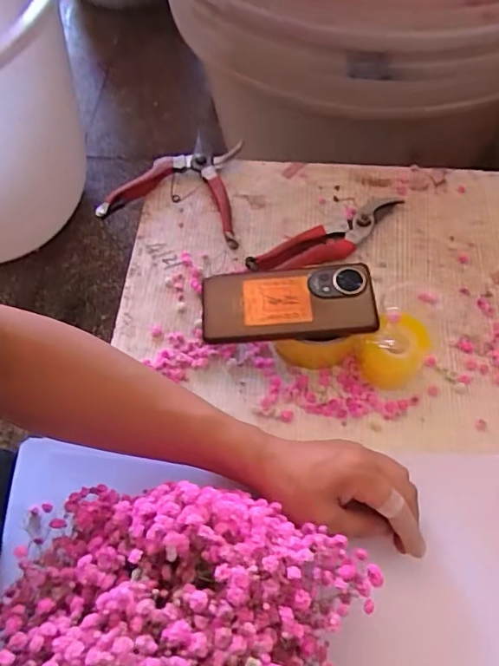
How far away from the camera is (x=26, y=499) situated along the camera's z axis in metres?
0.46

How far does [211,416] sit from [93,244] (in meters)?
1.11

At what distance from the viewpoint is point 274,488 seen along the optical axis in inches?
16.20

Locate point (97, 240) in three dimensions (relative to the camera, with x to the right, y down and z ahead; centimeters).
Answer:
(-41.2, -25.0, 142.7)

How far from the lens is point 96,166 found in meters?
1.56

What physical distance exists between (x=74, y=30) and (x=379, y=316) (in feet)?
6.06

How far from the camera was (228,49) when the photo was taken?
0.78m

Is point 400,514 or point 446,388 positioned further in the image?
point 446,388

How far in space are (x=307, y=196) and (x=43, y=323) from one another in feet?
1.17

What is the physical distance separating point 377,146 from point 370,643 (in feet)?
2.23

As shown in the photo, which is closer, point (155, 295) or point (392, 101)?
point (155, 295)

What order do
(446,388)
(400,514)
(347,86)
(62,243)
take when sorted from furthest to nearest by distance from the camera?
(62,243)
(347,86)
(446,388)
(400,514)

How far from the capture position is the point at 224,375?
52.5cm

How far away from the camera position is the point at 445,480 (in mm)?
463

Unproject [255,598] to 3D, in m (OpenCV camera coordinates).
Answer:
(0.004, 0.173, 0.342)

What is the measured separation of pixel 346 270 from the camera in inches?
20.02

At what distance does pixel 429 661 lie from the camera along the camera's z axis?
0.42m

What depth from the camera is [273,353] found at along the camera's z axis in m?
0.52

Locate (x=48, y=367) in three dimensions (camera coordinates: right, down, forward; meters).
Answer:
(-0.152, 0.026, 0.397)

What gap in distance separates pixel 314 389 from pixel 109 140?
144.6 centimetres

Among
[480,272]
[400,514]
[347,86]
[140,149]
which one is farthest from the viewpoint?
[140,149]

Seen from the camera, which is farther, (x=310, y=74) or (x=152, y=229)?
(x=310, y=74)

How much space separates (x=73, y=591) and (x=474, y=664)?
0.31 m
